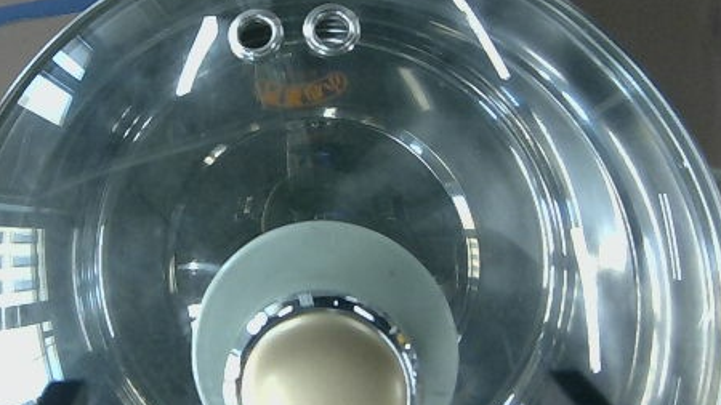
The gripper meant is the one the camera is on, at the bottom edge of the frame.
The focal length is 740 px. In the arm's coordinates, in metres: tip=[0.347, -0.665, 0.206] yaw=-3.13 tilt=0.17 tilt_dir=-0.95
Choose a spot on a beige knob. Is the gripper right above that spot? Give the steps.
Beige knob: at (322, 388)
Going straight down, the gripper lands at: (310, 381)
Offset right in the picture ~ 0.003 m
Offset up in the picture ~ -0.001 m
Picture right, in the arm's axes = (cos(yaw), sin(yaw)) = (cos(-3.13), sin(-3.13)) = (-1.000, -0.012)
Picture up, in the arm's axes = (-sin(yaw), cos(yaw)) = (0.012, -1.000)
Move = offset right * picture right + offset up * picture up = 0.003 * (-1.000, -0.012) + (-0.001) * (0.012, -1.000) = (-0.003, 0.001) m
Goal = tip + move = (0.347, -0.665) + (-0.003, 0.001) = (0.344, -0.664) m
Length of the move = sqrt((-0.003)**2 + 0.001**2) = 0.003 m
Lined up (within 0.02 m)? 0.003 < 0.02, so yes
